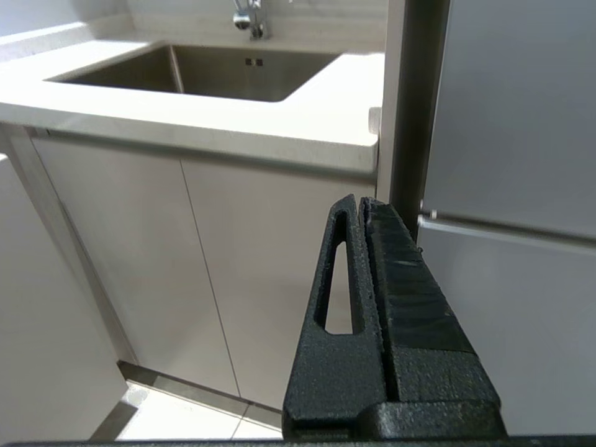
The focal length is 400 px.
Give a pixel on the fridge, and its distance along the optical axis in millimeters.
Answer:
[570,185], 372 millimeters

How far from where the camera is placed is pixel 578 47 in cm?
31.0

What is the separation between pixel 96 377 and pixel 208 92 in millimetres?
779

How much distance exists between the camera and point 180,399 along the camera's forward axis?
3.742 ft

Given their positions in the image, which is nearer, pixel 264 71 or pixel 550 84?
pixel 550 84

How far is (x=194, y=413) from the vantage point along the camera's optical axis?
110.7cm

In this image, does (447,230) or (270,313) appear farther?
(270,313)

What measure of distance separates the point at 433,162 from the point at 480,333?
0.825 ft

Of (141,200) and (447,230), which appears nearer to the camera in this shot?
(447,230)

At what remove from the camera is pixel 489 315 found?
0.490m

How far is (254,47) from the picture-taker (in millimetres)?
1020

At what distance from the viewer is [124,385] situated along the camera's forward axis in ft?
3.450

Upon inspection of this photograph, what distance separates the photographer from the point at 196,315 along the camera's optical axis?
0.875 meters

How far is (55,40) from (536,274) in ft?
3.667

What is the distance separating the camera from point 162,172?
666 mm

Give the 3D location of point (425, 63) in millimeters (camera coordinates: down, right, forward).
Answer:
(-172, 137, 420)

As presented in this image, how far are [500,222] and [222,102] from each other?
45.9 centimetres

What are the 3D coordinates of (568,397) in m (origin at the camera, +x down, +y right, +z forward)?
(0.236, 0.368, 0.508)
